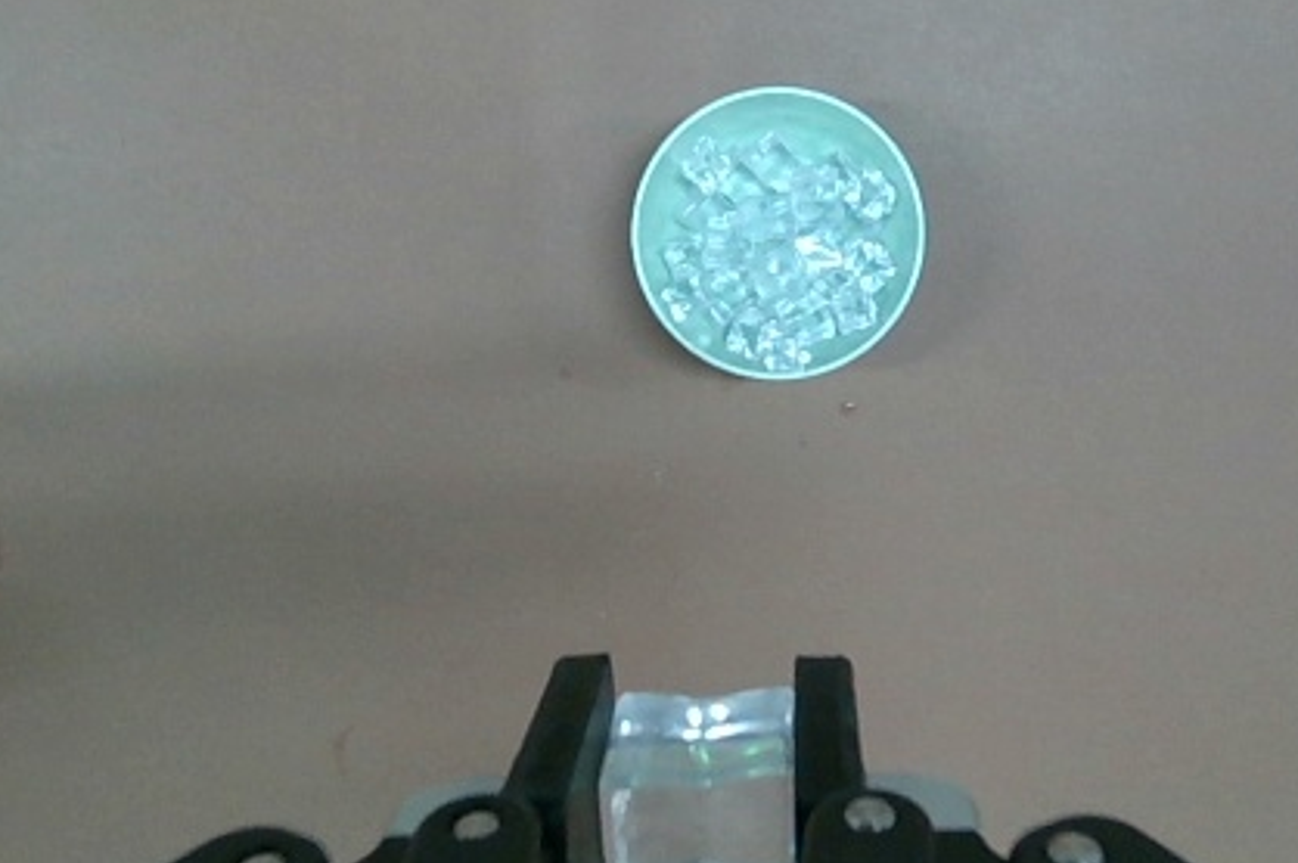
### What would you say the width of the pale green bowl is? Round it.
approximately 5 inches

